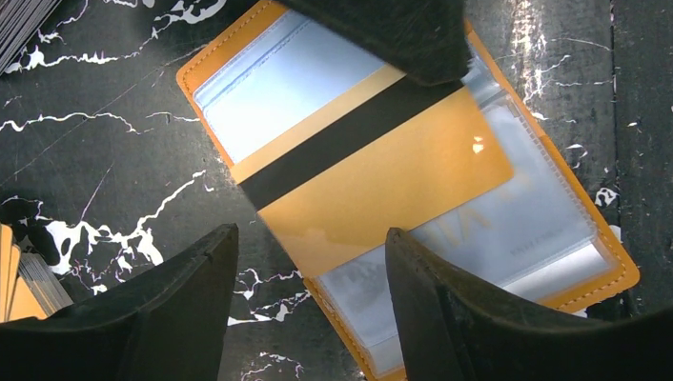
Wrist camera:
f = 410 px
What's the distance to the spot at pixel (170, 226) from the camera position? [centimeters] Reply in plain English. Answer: The spot at pixel (170, 226) is at a depth of 18cm.
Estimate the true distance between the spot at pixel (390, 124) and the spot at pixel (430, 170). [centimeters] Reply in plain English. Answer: Measured in 3D, the distance from the spot at pixel (390, 124) to the spot at pixel (430, 170) is 2cm.
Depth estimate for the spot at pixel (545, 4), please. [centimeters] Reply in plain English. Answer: The spot at pixel (545, 4) lies at roughly 14cm from the camera.
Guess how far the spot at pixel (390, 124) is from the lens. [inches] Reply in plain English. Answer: The z-distance from the camera to the spot at pixel (390, 124) is 6in.
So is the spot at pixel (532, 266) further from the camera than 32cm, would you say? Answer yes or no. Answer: No.
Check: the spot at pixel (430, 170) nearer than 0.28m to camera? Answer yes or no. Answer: Yes.
